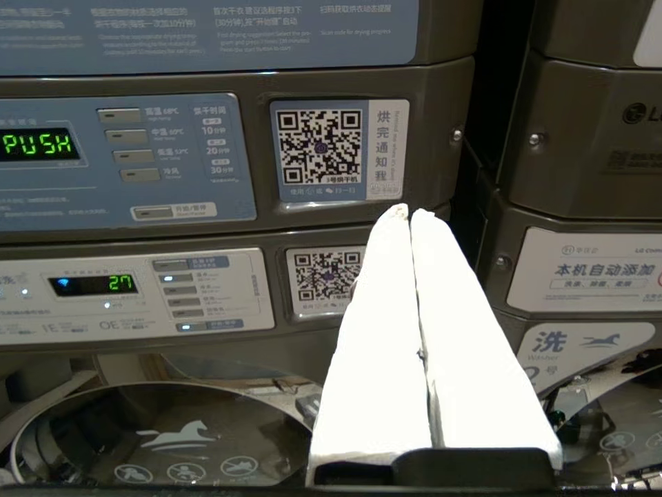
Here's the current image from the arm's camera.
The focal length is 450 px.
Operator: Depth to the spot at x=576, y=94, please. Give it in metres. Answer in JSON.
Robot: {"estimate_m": 0.324}
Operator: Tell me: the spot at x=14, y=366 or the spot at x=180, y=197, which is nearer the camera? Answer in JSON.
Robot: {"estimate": "spot at x=180, y=197"}
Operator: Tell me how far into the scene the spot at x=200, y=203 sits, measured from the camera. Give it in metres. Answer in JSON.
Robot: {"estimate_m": 0.363}
